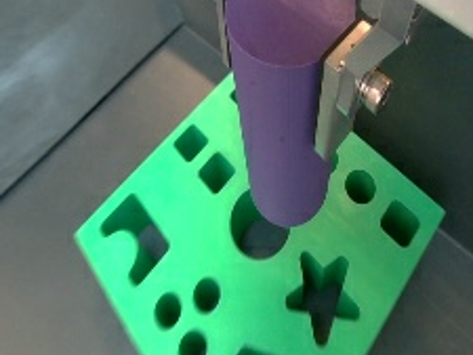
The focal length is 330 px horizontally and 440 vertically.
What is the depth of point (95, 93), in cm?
42.4
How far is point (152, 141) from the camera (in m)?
0.40
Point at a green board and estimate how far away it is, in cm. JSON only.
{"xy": [173, 253], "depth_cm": 27.8}
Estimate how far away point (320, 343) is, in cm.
28.3
